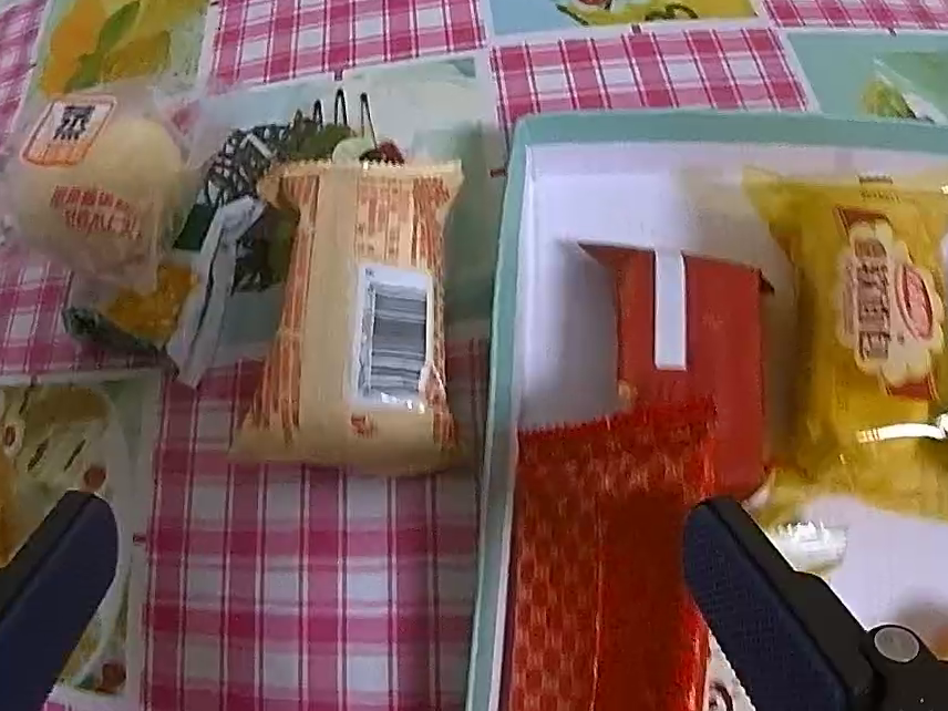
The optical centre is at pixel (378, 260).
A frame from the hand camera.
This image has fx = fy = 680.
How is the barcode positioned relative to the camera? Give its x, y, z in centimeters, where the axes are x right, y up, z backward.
-0.5, -0.8, -18.1

